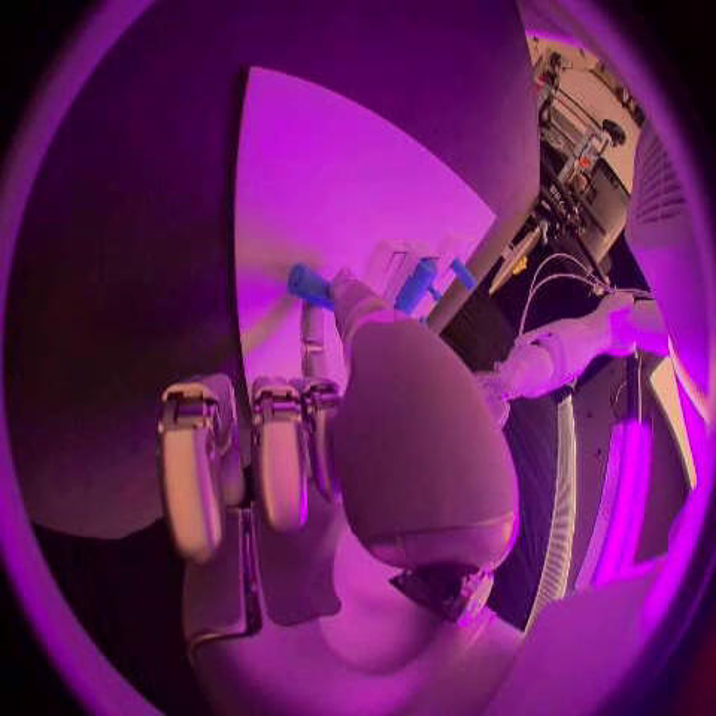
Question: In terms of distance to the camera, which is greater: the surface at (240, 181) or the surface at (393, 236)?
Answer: The surface at (393, 236)

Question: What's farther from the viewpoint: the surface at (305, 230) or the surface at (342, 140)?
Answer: The surface at (305, 230)

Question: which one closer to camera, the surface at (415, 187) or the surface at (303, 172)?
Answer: The surface at (303, 172)

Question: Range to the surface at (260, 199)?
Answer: 7.6 centimetres

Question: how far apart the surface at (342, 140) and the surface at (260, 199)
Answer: 4.6 centimetres

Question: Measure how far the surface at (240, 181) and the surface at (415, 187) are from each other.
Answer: 12.3 centimetres

